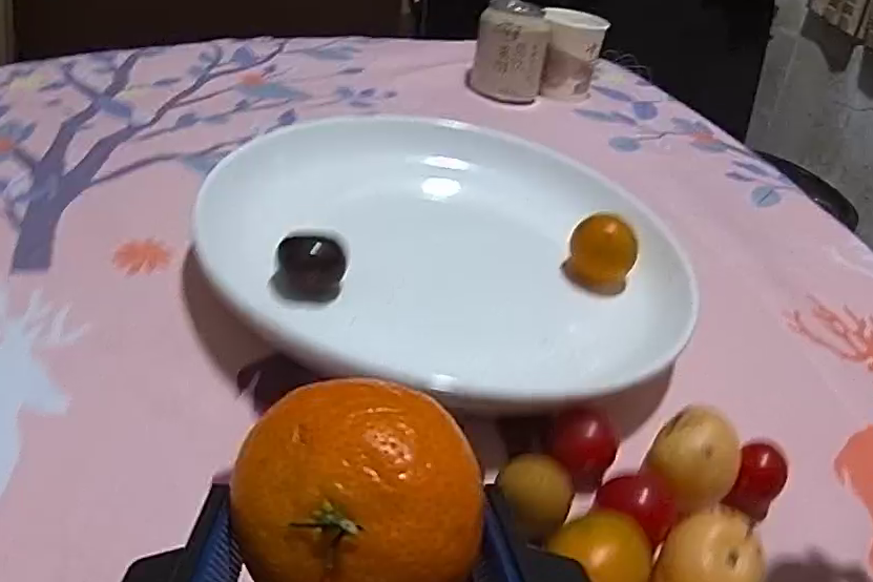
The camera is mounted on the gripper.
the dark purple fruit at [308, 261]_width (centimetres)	3.0
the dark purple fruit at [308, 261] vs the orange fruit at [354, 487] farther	dark purple fruit
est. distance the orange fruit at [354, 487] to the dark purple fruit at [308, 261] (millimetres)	195
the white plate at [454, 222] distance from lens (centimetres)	37.1
